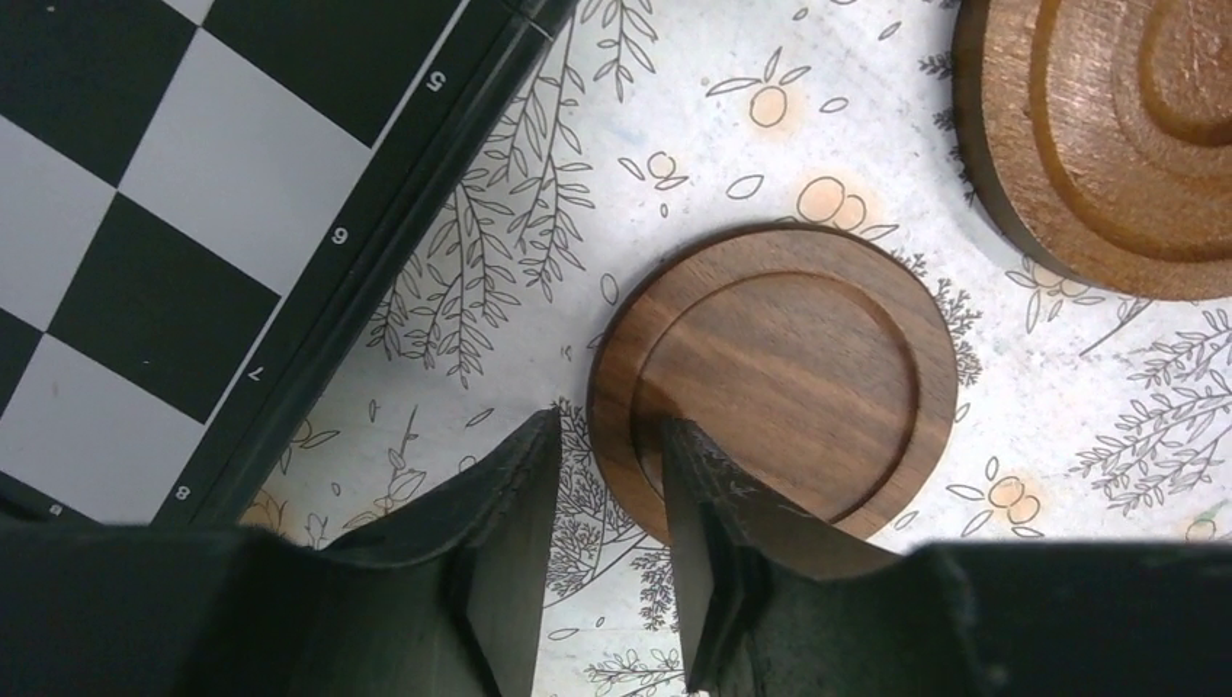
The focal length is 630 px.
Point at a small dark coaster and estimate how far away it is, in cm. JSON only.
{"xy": [792, 371], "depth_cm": 15.0}
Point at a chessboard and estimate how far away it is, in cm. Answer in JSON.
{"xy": [175, 190], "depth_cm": 12.0}
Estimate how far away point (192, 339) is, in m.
0.129
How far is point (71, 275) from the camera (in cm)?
12.4
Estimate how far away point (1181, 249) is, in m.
0.139
